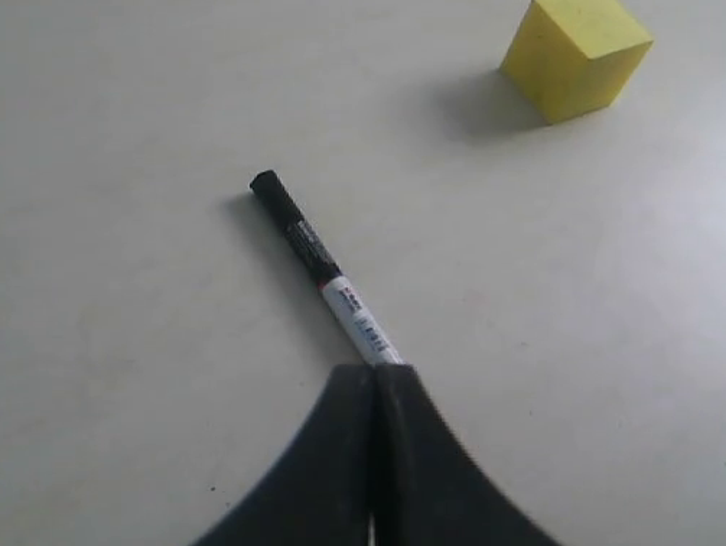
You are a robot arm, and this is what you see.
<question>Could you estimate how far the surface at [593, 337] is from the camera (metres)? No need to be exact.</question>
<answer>0.39</answer>
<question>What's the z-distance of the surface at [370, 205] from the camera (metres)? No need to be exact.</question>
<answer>0.41</answer>
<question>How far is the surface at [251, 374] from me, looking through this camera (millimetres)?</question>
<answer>344</answer>
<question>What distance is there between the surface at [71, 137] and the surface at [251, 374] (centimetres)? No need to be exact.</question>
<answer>17</answer>
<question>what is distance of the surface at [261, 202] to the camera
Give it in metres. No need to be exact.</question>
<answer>0.39</answer>
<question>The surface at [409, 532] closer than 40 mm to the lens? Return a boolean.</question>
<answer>false</answer>
